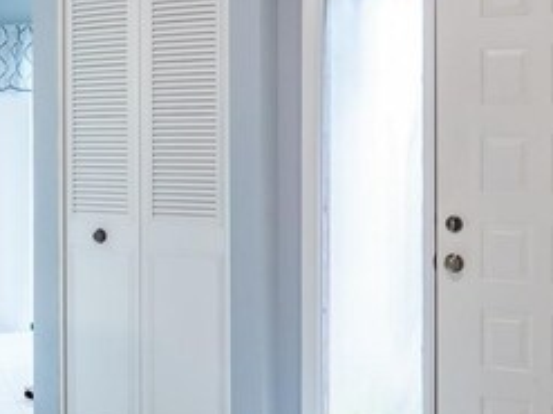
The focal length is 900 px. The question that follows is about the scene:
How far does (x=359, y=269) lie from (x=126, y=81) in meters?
1.19

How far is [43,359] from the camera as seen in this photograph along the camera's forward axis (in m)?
3.82

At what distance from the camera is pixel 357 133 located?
3459 mm

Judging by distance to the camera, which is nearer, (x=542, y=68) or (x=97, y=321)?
(x=542, y=68)

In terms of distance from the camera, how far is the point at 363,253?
11.4 ft

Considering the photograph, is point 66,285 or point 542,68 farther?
point 66,285

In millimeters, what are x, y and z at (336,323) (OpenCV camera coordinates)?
(223, 444, 3522)

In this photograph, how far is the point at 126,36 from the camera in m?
3.59

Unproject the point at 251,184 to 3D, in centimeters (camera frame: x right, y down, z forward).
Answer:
(-10, -9, 339)

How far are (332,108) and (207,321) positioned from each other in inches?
37.7

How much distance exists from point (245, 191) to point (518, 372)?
1.14 metres

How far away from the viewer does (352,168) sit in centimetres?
347

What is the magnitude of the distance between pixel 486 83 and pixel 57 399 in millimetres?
2162

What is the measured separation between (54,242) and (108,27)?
0.94m

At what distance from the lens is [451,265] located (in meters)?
3.31

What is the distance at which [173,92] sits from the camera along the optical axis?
351 centimetres

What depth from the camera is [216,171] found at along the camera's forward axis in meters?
3.47

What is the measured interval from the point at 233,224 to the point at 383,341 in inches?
27.8

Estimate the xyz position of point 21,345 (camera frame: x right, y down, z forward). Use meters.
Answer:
(-1.70, 0.93, 5.85)

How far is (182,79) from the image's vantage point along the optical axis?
3.50 meters
